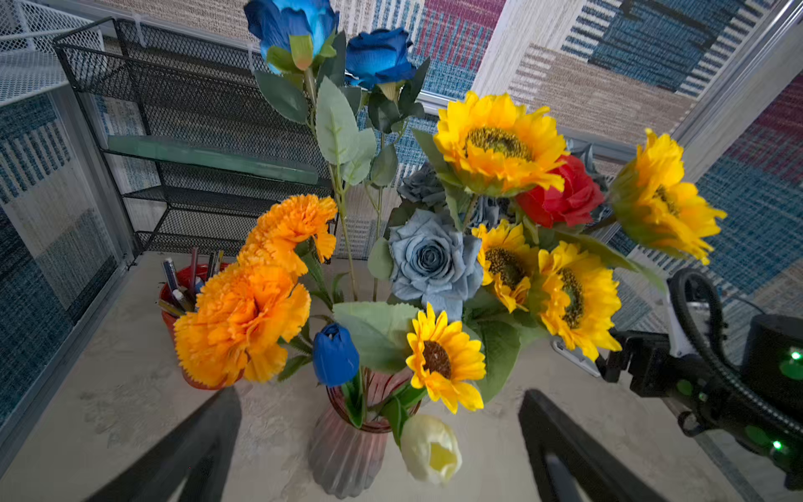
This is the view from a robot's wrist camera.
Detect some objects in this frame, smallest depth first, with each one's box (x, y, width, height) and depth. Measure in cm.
yellow sunflower: [175, 265, 135, 122]; 15.4 cm
white tulip: [400, 415, 62, 71]; 16.8 cm
blue tulip: [313, 323, 47, 64]; 18.3 cm
yellow sunflower: [610, 129, 117, 136]; 18.3 cm
yellow sunflower: [246, 195, 91, 67]; 19.3 cm
yellow sunflower: [434, 91, 134, 106]; 19.7 cm
red rose: [516, 156, 88, 72]; 23.3 cm
yellow sunflower: [406, 303, 80, 111]; 23.3 cm
yellow sunflower: [529, 241, 92, 119]; 24.2 cm
bright blue rose: [345, 28, 71, 62]; 24.3 cm
gray-blue rose: [389, 209, 94, 112]; 24.6 cm
yellow sunflower: [472, 220, 66, 92]; 26.7 cm
gray-blue rose: [397, 162, 49, 46]; 29.2 cm
gray-blue rose: [459, 196, 41, 38]; 29.2 cm
pink ribbed vase: [308, 370, 104, 129]; 31.1 cm

